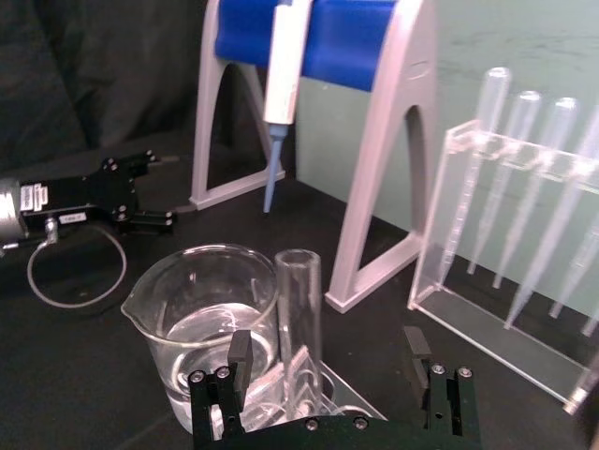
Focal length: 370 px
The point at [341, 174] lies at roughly 962 millimetres from the camera.
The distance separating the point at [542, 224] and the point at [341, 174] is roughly 468 millimetres.
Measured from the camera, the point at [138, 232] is 359 millimetres away.
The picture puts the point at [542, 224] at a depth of 650 millimetres.
